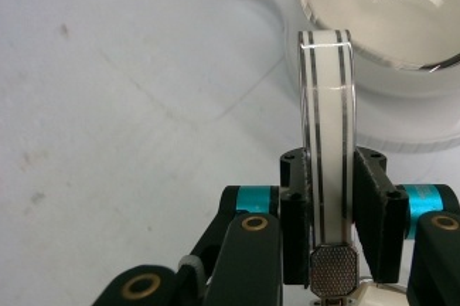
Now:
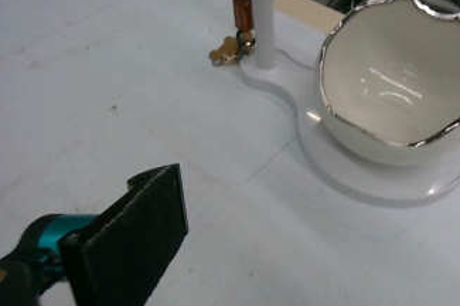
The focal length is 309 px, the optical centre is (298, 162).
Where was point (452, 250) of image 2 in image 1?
out of view
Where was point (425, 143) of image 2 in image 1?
[449, 64]
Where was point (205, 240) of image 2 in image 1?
[168, 192]
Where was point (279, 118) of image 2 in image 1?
[263, 34]
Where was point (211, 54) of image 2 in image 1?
out of view
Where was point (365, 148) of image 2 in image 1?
[363, 73]
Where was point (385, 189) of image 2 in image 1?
[393, 128]
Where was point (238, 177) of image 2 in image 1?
[208, 115]
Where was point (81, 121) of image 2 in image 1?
[26, 47]
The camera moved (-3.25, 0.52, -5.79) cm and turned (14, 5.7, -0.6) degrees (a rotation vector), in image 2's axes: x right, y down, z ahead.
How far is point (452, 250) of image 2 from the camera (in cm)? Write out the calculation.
In image 1: out of view, so can't triangulate
Estimated depth ≈ 24.0 cm
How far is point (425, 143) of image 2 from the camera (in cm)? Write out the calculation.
In image 1: (449, 64)
Lens distortion: small
Without the rotation = (449, 64) rotated by (-14, -5.7, 0.6) degrees = (407, 146)
Disparity in x = 407 - 425 = -18 px
Pixels from centre = 407 - 298 = 109 px
Depth = (focal length · move right - pixels from centre · move ahead) / disparity = (309 · (-3.25) - 109 · (-5.79)) / (-18) = (-1004.25 - (-631.11)) / (-18) = -373.14 / (-18) = 20.7 cm
